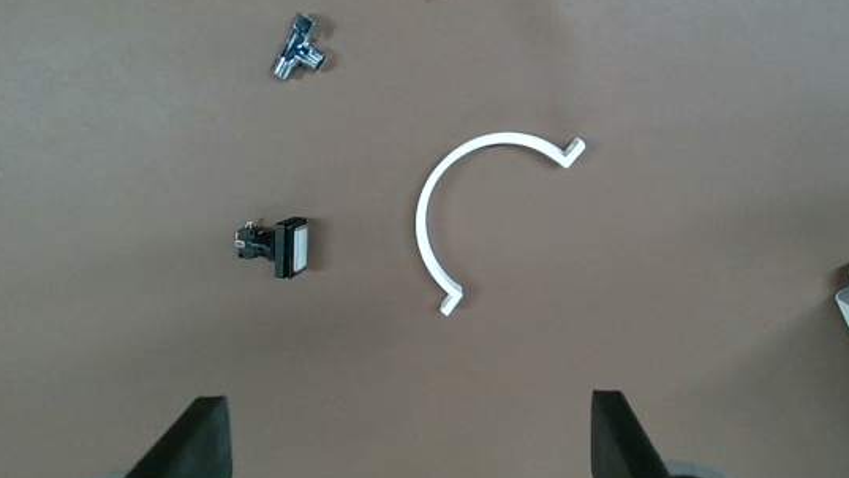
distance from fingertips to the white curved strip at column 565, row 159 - 40.5 centimeters.
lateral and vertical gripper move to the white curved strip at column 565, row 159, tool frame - Right: 11.0 centimeters, then up: 4.2 centimeters.
